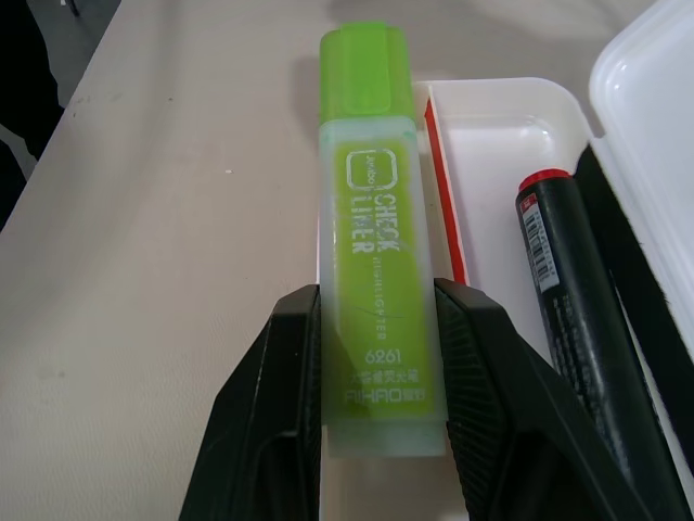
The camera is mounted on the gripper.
Which of these two is further from the camera: the green marker, the red cap? Tell me briefly.
Answer: Looks like the red cap.
How much is the width of the green marker? [inches] Tell me briefly.
Answer: My estimate is 1 inch.
